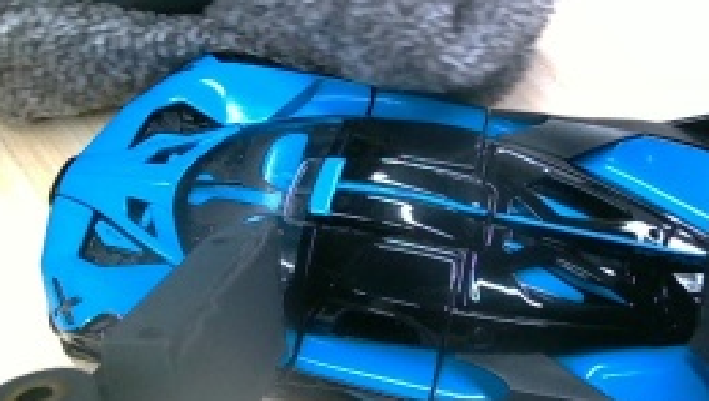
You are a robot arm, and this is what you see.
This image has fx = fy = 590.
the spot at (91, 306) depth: 9.8 centimetres
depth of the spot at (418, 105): 12.3 centimetres
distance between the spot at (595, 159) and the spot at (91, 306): 8.4 centimetres
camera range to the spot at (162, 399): 6.4 centimetres
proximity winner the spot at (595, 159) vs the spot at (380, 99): the spot at (595, 159)
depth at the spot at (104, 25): 13.7 centimetres
